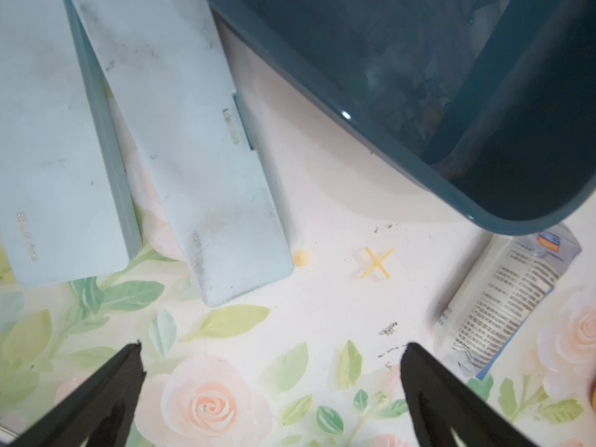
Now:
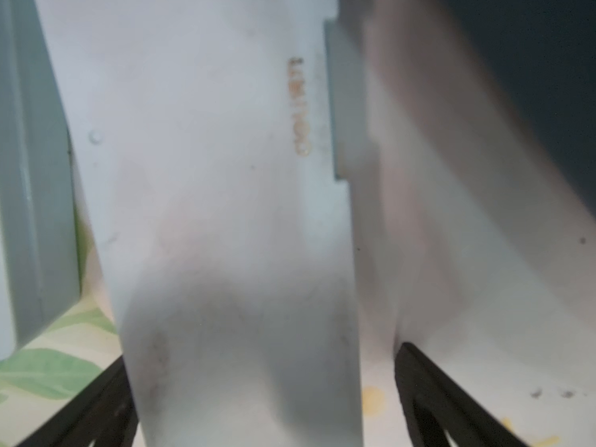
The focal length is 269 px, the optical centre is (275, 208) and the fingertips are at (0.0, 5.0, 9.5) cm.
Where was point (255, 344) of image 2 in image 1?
[236, 227]
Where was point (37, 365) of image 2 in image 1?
[124, 293]
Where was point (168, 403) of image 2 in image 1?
[205, 266]
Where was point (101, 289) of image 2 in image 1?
[153, 237]
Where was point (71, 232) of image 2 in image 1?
[132, 210]
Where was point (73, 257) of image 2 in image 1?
[136, 223]
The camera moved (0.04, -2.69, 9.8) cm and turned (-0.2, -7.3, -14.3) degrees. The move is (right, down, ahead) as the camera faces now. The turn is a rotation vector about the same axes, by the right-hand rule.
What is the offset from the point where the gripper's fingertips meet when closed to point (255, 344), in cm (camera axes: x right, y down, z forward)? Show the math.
Same point in image 1: (236, 227)
Lens distortion: small
Without the rotation = (236, 227) rotated by (0.2, 7.3, 14.3) degrees = (267, 220)
Disparity in y = 220 - 344 = -124 px
Pixels from centre = 220 - 208 = 12 px
Depth = (focal length * move down - pixels from centre * move ahead) / disparity = (269 * (-2.69) - 12 * 9.8) / (-124) = (-723.61 - 117.6) / (-124) = -841.21 / (-124) = 6.8 cm
Right of the camera: about -0.5 cm
Down from the camera: about 3.2 cm
Offset = (right, down, depth) - fingertips = (-0.5, 3.2, 6.8) - (0.0, 5.0, 9.5) = (-0.5, -1.8, -2.7) cm
Is that point where the fingertips would close? no
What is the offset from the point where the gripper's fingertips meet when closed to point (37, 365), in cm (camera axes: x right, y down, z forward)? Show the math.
Same point in image 1: (124, 293)
Lens distortion: small
Without the rotation = (124, 293) rotated by (0.2, 7.3, 14.3) degrees = (151, 253)
Disparity in x = 151 - 37 = 114 px
Pixels from centre = 151 - 275 = -124 px
Depth = (focal length * move right - pixels from centre * move ahead) / disparity = (269 * 0.04 - (-124) * 9.8) / 114 = (10.76 - (-1215.2)) / 114 = 1225.96 / 114 = 10.8 cm
Right of the camera: about -9.6 cm
Down from the camera: about 5.9 cm
Offset = (right, down, depth) - fingertips = (-9.6, 5.9, 10.8) - (0.0, 5.0, 9.5) = (-9.6, 0.9, 1.3) cm
Is that point where the fingertips would close? no
